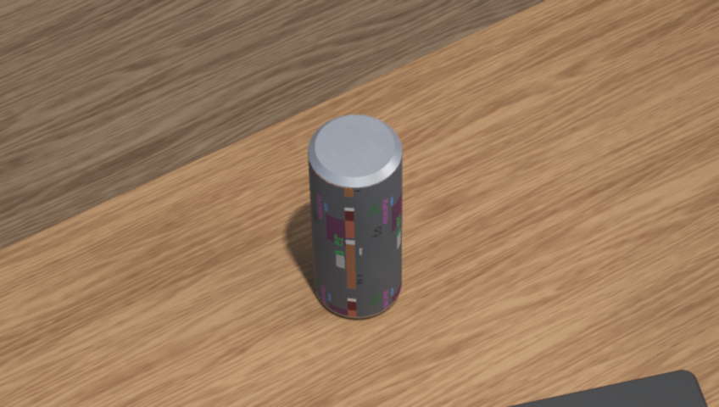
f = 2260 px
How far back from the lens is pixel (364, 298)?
about 1.34 metres
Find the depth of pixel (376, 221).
about 1.28 metres
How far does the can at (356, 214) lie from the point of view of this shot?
about 1.27 metres
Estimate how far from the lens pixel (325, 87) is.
about 2.41 metres
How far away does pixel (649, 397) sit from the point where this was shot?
about 1.31 metres
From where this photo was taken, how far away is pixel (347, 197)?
about 1.26 metres
